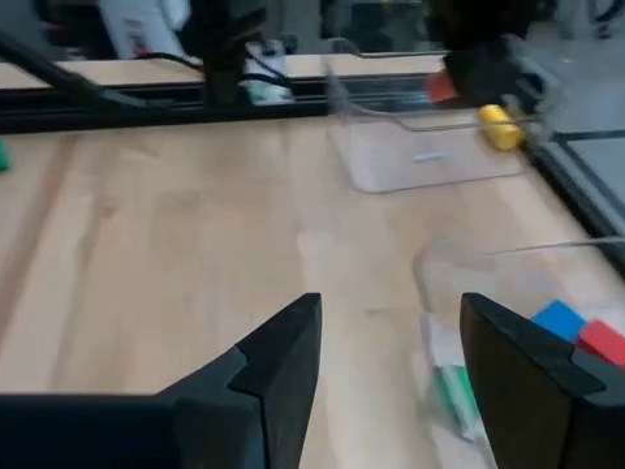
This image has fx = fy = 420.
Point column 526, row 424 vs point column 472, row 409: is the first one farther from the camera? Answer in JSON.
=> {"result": false}
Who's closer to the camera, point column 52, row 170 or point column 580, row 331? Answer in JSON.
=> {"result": "point column 580, row 331"}
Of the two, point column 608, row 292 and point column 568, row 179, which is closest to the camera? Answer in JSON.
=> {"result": "point column 608, row 292"}
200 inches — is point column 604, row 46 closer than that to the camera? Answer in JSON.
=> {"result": true}
